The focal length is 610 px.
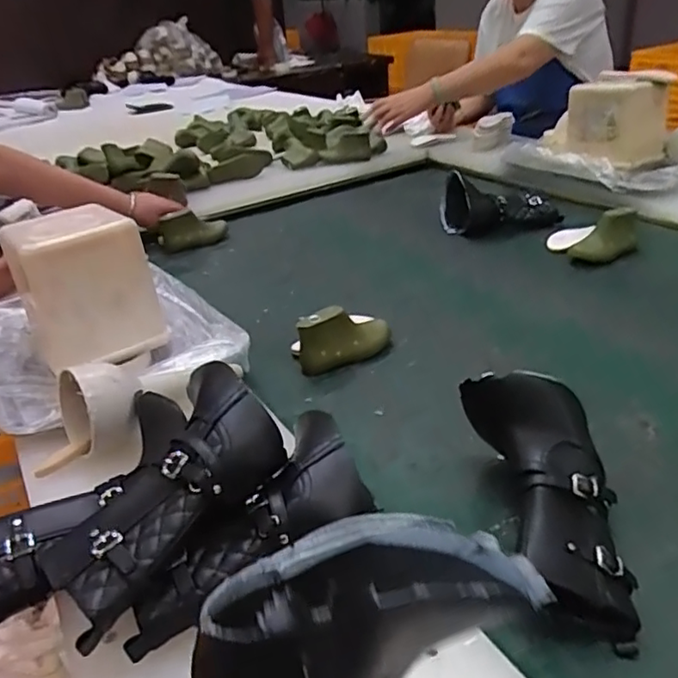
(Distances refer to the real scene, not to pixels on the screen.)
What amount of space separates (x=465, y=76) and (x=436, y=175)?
231mm

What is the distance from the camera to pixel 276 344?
0.86 m

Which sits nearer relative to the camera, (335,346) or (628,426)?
(628,426)

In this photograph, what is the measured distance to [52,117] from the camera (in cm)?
233.4

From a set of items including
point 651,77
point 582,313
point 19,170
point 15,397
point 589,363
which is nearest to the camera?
point 15,397

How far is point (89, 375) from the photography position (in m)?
0.59

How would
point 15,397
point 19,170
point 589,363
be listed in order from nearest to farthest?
1. point 15,397
2. point 589,363
3. point 19,170

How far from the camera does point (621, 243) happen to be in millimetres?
1047

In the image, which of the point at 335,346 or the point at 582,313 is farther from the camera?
the point at 582,313

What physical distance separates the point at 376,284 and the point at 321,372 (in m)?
0.27

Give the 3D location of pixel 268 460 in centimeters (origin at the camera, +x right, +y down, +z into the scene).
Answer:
(-5.6, 9.7, 48.5)

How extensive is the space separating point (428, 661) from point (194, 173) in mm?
1206

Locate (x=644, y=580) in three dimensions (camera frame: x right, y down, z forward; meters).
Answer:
(0.248, 0.196, 0.495)

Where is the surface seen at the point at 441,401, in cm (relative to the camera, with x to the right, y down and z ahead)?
(12.3, 7.4, 72.7)

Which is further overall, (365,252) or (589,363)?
(365,252)

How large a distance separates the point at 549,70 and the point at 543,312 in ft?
3.45

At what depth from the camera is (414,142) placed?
166.1 centimetres

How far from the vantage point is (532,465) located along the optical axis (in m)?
0.54

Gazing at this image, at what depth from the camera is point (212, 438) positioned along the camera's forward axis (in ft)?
1.52

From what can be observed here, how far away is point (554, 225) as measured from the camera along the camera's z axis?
1174 mm

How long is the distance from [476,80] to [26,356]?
1207 millimetres

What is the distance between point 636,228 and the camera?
1072mm

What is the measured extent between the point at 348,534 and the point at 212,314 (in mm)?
555
